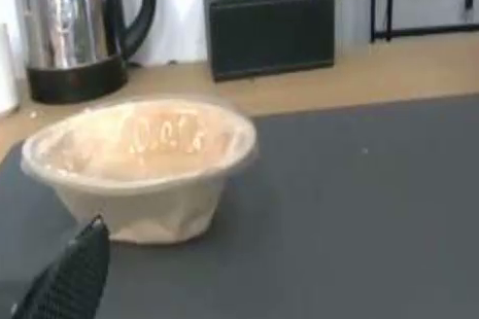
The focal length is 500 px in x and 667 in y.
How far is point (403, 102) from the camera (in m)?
0.664
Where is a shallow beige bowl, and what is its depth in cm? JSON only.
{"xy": [146, 162], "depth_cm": 47.7}
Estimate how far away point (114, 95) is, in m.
0.765
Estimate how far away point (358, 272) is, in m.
0.389
